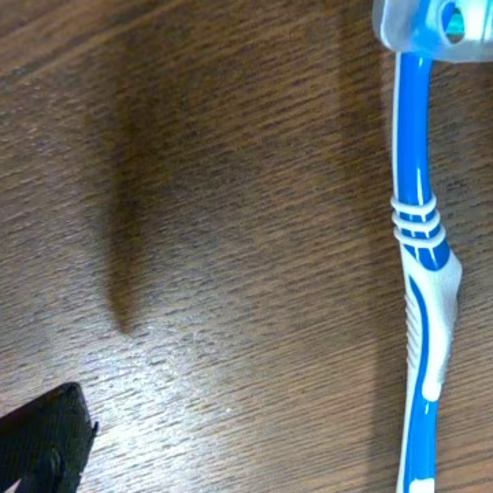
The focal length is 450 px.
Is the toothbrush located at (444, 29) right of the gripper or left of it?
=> The side of the gripper that the toothbrush located at (444, 29) is on is the right.
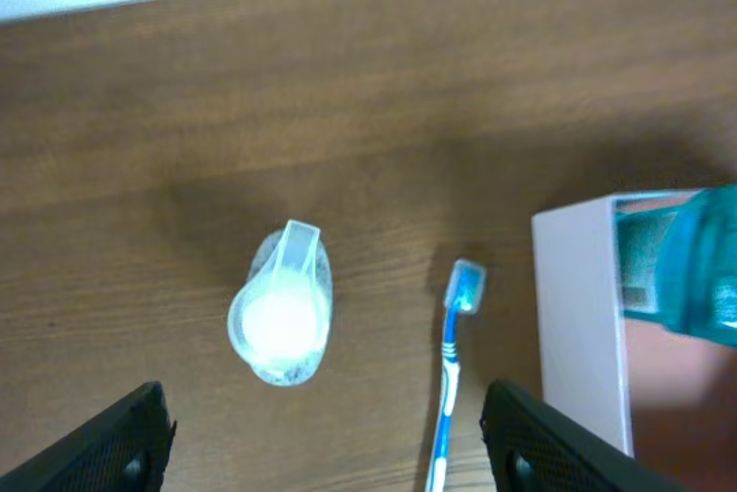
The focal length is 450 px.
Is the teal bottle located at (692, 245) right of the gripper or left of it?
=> The side of the gripper that the teal bottle located at (692, 245) is on is the right.
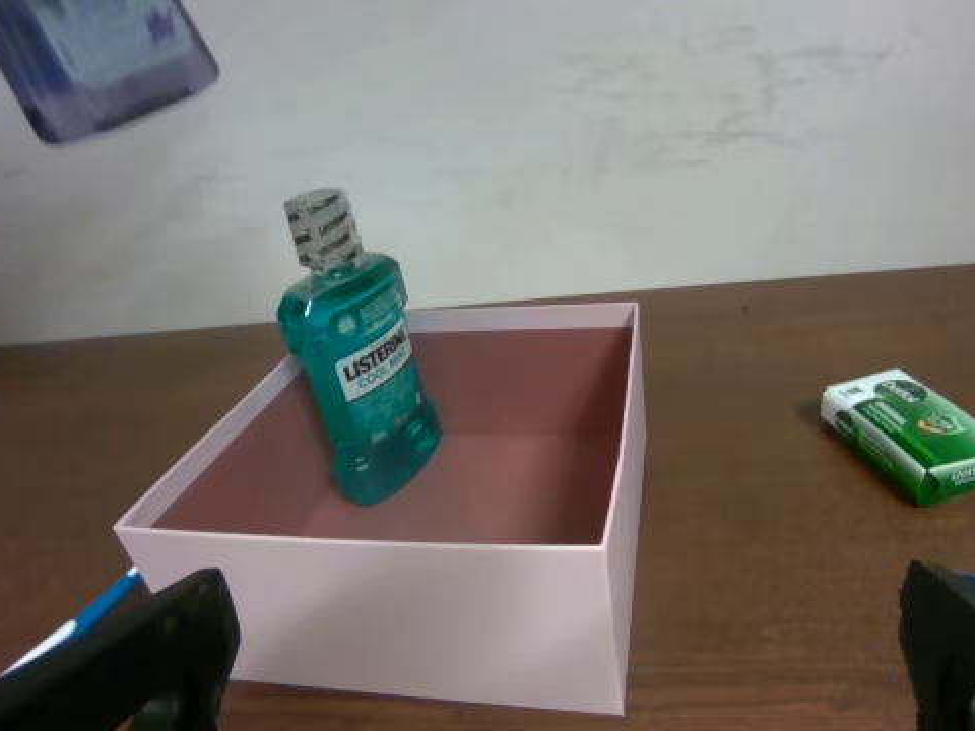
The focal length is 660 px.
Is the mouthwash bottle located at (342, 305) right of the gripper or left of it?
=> The side of the gripper that the mouthwash bottle located at (342, 305) is on is the left.
